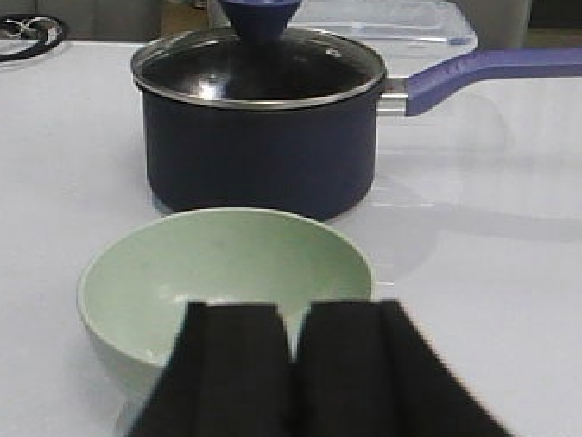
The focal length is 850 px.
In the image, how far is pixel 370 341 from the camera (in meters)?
0.108

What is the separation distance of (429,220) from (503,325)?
120mm

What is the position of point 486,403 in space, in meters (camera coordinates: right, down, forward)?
(0.092, 0.086, 0.414)

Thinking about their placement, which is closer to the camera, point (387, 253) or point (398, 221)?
point (387, 253)

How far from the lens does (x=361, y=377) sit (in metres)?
0.101

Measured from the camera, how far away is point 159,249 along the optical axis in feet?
1.464

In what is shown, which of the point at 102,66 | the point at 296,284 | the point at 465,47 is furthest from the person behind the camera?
the point at 102,66

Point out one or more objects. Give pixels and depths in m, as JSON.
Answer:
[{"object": "green bowl", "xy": [223, 280], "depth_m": 0.459}, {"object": "pot", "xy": [258, 120], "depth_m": 0.502}]

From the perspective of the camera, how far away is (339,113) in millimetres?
522

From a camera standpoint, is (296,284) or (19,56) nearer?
(296,284)

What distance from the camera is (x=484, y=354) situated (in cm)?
44.8

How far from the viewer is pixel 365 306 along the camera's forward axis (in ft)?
0.377

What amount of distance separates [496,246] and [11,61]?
54.9 cm

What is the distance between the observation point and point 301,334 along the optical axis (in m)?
0.110

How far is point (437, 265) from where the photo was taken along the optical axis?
0.524m

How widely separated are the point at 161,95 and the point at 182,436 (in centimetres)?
44.6

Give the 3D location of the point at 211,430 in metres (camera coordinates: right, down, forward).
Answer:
(-0.008, 0.021, 0.089)

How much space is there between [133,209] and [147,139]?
49 millimetres
